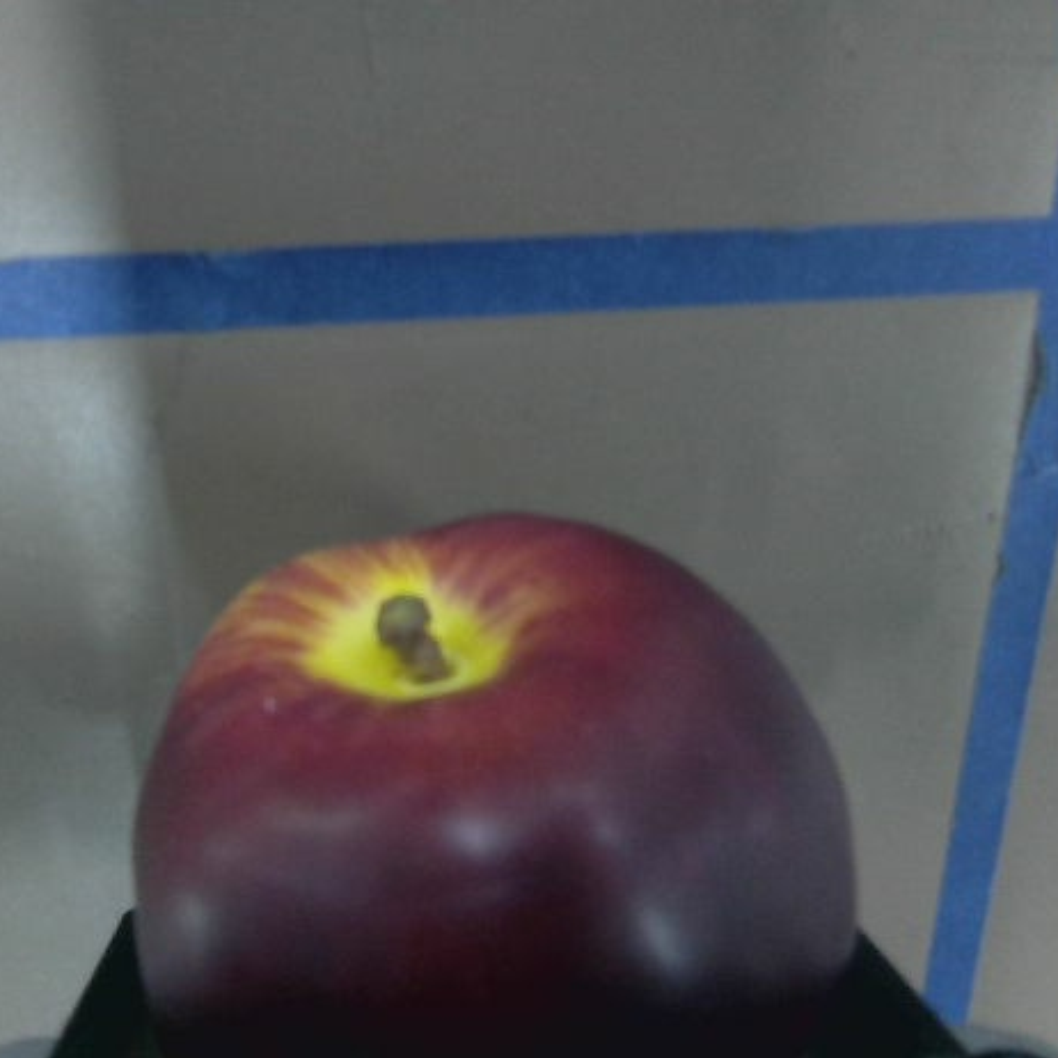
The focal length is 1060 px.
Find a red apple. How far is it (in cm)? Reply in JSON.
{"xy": [495, 834], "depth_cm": 11.6}
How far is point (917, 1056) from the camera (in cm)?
11.1
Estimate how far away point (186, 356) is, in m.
0.136
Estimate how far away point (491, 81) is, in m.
0.130
